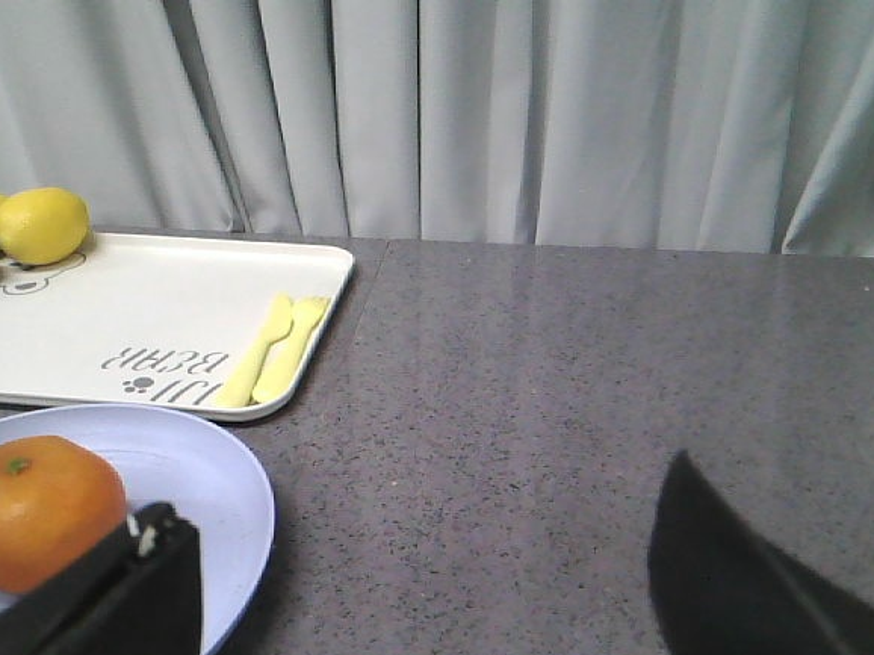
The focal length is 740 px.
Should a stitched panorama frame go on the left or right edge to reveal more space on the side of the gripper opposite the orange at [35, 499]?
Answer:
Right
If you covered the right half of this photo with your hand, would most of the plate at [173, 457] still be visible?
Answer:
Yes
